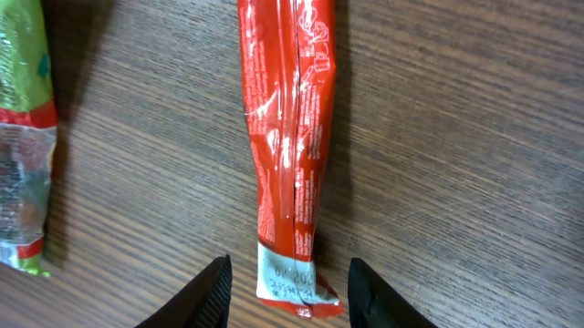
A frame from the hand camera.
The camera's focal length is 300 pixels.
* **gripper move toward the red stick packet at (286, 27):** Left 0.0 inches, up 2.8 inches, forward 1.0 inches.
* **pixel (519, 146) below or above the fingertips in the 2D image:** Above.
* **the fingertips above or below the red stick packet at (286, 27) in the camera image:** Below.
